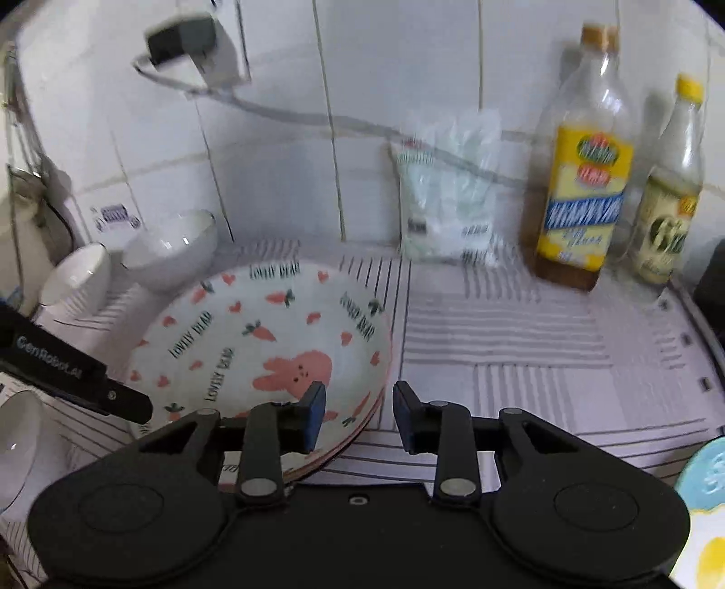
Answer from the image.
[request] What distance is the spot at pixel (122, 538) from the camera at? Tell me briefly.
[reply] Its depth is about 3.5 centimeters.
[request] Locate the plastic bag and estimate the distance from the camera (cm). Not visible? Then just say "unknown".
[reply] (446, 203), 28.6 centimeters
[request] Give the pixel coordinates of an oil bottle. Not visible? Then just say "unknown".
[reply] (581, 181)
